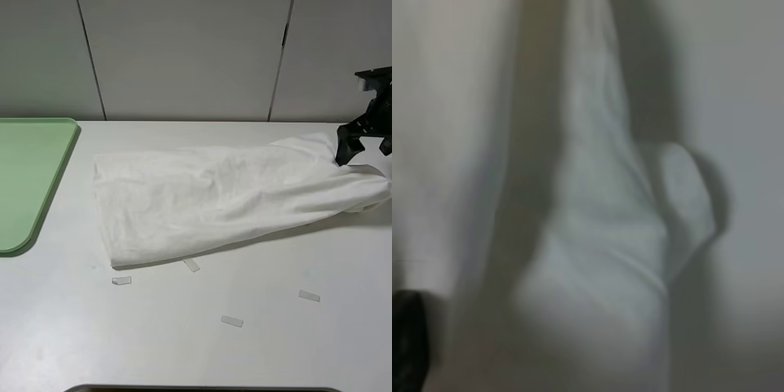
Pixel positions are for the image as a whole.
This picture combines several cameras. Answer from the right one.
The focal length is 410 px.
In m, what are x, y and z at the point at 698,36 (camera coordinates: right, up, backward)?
(0.042, 0.061, -0.153)

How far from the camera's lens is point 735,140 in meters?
0.159

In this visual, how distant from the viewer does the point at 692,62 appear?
6.06 inches

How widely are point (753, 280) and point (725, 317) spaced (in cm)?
1.9

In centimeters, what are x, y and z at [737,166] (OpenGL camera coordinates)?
(5.9, 1.1, -16.0)

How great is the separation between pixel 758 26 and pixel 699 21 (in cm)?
2.3

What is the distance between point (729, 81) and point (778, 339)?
0.108m

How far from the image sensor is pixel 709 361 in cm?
17.1

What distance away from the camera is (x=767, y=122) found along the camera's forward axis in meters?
0.159

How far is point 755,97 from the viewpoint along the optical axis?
0.157m

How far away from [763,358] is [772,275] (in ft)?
0.116

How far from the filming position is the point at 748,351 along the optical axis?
171 millimetres

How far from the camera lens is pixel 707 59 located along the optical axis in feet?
0.506

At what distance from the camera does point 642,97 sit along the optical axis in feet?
0.503
